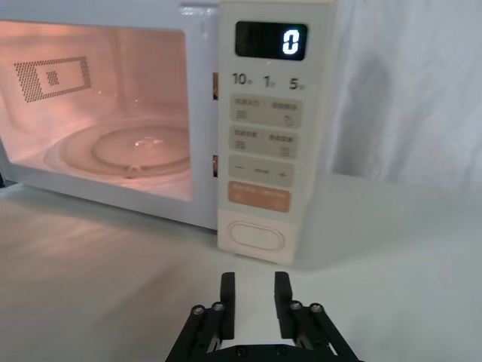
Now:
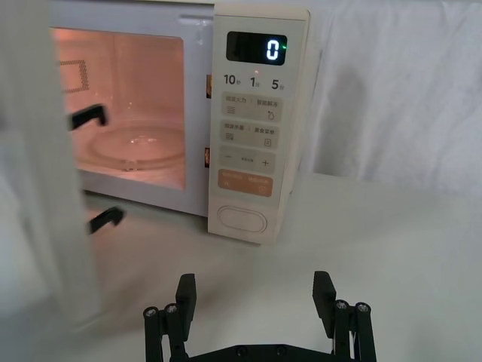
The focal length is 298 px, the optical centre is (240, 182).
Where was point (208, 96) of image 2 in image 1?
[216, 98]
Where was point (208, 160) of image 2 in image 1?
[216, 168]
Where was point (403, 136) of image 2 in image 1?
[432, 131]
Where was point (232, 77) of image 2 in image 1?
[242, 76]
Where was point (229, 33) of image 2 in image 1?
[238, 23]
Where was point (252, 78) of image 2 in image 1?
[266, 77]
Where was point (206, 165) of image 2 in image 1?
[215, 174]
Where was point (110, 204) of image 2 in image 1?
[113, 214]
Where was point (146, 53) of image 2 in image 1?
[151, 47]
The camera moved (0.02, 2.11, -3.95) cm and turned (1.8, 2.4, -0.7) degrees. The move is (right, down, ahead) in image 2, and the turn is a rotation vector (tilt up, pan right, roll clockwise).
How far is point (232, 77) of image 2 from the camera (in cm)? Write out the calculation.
Same point in image 1: (242, 76)
Lens distortion: small
Without the rotation = (242, 76) rotated by (-1.8, -2.4, 0.7) degrees = (231, 86)
Parallax in y = 86 - 77 = 9 px, too small to triangulate
Estimated depth: about 27.1 cm
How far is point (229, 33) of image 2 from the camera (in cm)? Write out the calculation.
Same point in image 1: (238, 23)
Lens distortion: small
Without the rotation = (238, 23) rotated by (-1.8, -2.4, 0.7) degrees = (227, 35)
Parallax in x = 227 - 229 = -2 px, too small to triangulate
Estimated depth: about 25.5 cm
